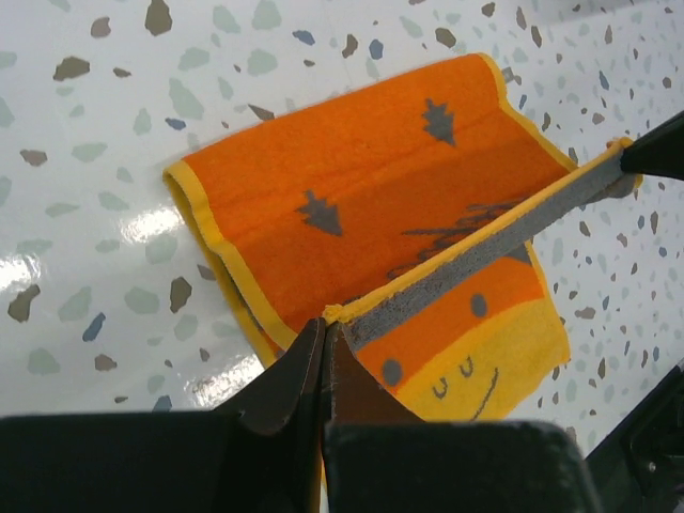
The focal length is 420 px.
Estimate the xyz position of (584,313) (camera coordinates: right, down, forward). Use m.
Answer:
(0.229, 0.052, 0.402)

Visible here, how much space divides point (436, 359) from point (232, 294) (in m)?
0.161

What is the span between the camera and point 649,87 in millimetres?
471

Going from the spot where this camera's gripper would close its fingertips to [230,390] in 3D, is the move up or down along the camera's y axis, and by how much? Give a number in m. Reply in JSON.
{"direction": "down", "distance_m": 0.055}

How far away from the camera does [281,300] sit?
255 mm

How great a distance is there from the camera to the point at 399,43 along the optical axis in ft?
1.045

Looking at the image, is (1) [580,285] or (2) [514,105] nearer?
(2) [514,105]

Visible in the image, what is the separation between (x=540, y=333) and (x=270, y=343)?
0.245 metres

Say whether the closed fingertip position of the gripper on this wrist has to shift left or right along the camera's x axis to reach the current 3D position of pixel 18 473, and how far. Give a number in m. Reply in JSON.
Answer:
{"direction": "left", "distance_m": 0.016}

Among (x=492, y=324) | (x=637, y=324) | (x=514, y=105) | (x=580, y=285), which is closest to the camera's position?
(x=492, y=324)

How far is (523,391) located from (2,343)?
364mm

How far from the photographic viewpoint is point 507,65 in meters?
0.370

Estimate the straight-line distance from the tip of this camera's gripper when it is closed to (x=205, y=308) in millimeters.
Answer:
126

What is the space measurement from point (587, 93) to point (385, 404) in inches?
18.10

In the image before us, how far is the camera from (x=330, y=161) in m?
0.278

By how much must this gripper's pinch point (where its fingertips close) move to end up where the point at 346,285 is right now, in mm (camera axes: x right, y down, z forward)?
(7, -8, 123)

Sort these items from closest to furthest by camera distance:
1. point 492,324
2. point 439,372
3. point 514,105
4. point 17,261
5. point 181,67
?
point 17,261
point 181,67
point 439,372
point 492,324
point 514,105

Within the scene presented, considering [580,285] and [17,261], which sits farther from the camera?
[580,285]

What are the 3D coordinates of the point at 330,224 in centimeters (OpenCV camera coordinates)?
(-1.2, -2.3, 27.4)

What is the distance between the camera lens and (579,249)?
403mm

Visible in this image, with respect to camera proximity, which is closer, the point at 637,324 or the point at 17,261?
the point at 17,261

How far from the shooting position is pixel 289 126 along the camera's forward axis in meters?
0.269

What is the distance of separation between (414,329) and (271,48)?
0.714 ft

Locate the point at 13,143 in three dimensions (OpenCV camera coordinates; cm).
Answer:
(-17.0, -5.9, 20.9)

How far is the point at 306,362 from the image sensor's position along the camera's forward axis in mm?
101

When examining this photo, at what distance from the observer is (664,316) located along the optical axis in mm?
463

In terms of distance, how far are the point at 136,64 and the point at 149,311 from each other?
5.56 inches
